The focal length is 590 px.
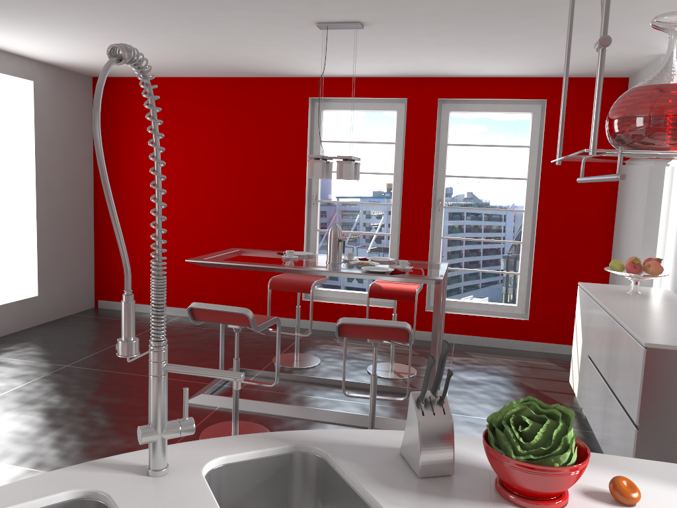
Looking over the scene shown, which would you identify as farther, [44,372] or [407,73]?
[407,73]

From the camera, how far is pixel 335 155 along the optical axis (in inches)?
240

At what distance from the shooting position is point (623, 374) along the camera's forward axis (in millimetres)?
3032

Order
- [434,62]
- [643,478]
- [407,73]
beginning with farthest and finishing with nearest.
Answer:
[407,73]
[434,62]
[643,478]

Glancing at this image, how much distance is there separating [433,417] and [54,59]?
5551mm

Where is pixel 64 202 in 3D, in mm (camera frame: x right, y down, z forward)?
(-2890, -547, 6184)

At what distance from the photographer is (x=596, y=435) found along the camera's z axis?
11.5 ft

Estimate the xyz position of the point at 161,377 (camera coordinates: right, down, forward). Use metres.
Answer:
(-0.39, 0.27, 1.30)

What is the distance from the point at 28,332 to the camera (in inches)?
222

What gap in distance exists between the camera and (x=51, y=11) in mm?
3889

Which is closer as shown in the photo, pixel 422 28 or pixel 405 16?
pixel 405 16

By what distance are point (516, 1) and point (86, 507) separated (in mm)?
3206

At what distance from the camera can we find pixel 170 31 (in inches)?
169

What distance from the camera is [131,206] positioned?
6.56 meters

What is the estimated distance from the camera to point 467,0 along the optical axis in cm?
330

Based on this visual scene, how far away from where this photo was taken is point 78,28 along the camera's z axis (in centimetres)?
433

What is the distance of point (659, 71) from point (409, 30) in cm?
312

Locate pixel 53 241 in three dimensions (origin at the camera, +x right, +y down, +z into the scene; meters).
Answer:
(-2.95, -0.13, 6.06)

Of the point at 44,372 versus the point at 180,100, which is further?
the point at 180,100

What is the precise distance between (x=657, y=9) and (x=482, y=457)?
9.88 feet

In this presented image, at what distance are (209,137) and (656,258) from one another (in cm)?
439

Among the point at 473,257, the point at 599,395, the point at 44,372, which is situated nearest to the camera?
the point at 599,395

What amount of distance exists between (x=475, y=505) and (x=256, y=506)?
559 millimetres
